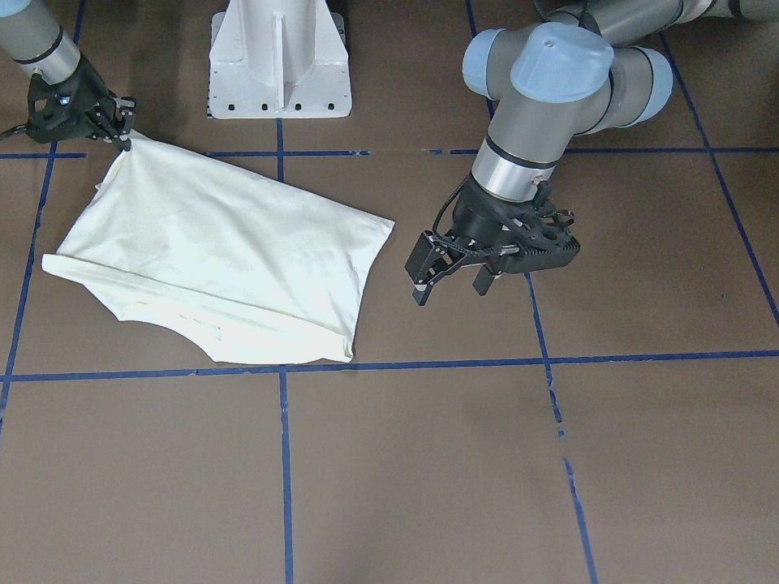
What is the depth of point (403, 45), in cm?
112.7
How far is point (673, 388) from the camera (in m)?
0.849
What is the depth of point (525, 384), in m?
0.842
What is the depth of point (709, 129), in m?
1.067
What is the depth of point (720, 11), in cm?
76.2
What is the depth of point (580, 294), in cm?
91.2
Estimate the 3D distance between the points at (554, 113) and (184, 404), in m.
0.601
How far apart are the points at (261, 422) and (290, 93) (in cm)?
60.2
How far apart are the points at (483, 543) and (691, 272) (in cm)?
57.5
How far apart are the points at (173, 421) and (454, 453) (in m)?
0.400
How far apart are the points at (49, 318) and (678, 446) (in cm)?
94.9
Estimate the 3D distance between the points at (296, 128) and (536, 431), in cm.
65.2
